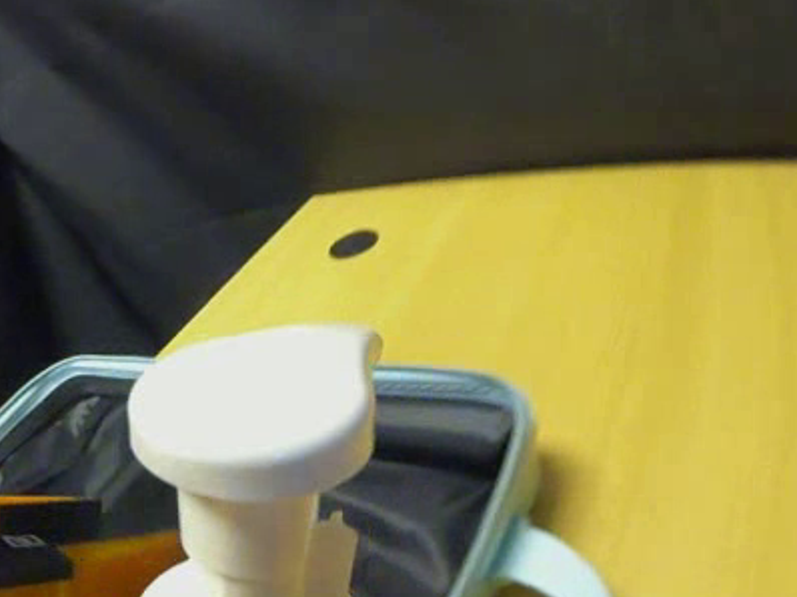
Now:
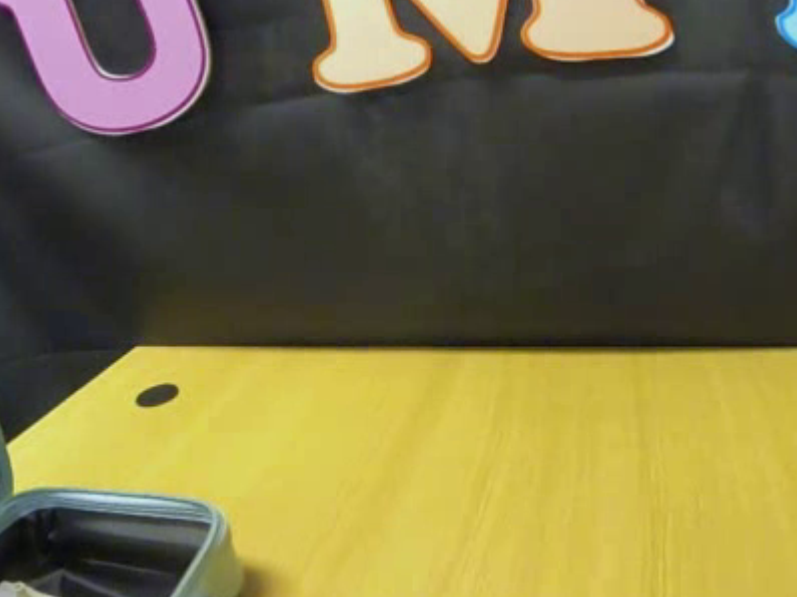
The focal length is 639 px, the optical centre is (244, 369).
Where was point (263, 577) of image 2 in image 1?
[559, 464]
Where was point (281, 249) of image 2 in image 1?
[482, 67]
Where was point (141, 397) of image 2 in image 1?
[334, 248]
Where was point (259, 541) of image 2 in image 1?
[541, 413]
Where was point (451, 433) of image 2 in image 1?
[727, 266]
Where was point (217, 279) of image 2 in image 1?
[411, 111]
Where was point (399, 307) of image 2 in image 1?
[629, 124]
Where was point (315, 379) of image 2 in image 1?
[549, 215]
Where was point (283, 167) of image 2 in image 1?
out of view
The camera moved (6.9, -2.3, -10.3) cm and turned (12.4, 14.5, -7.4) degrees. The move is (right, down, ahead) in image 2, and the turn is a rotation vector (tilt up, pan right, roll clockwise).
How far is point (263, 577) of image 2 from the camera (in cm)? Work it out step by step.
Same point in image 1: (559, 464)
Lens distortion: too large to triangulate
Depth by eye ≈ 46.1 cm
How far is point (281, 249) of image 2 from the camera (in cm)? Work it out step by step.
Same point in image 1: (482, 67)
Lens distortion: too large to triangulate
Depth by eye ≈ 69.1 cm
